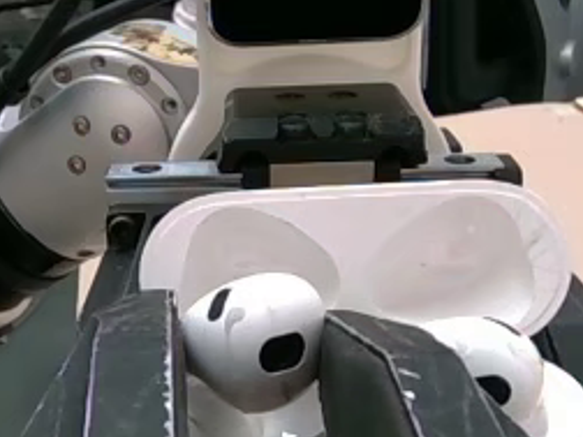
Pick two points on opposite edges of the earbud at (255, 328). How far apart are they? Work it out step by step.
Actual size ≈ 1.5 cm
Edges: (247, 278), (268, 410)
Size in the image = √((268 − 247)² + (410 − 278)²) = 134 px
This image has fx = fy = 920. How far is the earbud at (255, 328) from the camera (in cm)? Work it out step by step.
Distance = focal length × actual size ÷ size in the image = 920 × 1.5 ÷ 134 = 10.3 cm
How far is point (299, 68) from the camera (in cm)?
17.6
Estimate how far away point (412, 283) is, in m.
0.124
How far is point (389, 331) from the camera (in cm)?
8.9
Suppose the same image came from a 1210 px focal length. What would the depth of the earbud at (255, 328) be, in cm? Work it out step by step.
Distance = focal length × actual size ÷ size in the image = 1210 × 1.5 ÷ 134 = 13.5 cm
